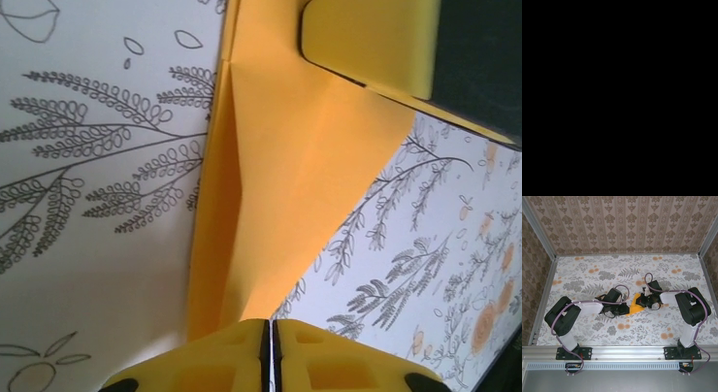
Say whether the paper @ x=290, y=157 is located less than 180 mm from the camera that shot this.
yes
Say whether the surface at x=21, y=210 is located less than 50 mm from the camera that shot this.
no
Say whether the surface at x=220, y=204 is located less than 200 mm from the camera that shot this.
yes
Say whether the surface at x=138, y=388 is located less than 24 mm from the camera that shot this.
no
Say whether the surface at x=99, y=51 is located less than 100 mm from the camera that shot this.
yes
